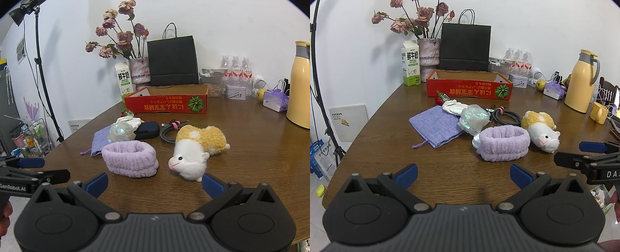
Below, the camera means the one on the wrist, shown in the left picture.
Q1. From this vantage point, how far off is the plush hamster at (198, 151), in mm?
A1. ~225 millimeters

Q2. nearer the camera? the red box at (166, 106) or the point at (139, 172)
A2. the point at (139, 172)

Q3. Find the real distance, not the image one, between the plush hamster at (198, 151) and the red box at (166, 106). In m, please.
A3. ~0.322 meters

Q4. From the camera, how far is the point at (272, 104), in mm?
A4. ~452 millimeters

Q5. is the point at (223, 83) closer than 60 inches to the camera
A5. yep

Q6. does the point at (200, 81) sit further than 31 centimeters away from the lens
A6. yep

